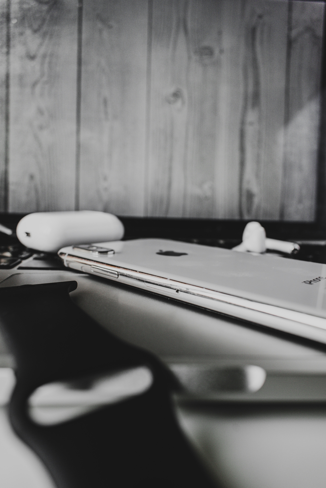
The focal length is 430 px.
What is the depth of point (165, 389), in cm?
10.6
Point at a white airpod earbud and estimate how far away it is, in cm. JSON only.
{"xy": [262, 242], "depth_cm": 22.6}
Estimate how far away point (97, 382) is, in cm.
10.6
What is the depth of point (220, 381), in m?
0.110
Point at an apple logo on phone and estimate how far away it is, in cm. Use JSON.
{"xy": [171, 253], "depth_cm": 18.7}
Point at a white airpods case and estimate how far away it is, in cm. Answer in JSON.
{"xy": [68, 229], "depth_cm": 20.8}
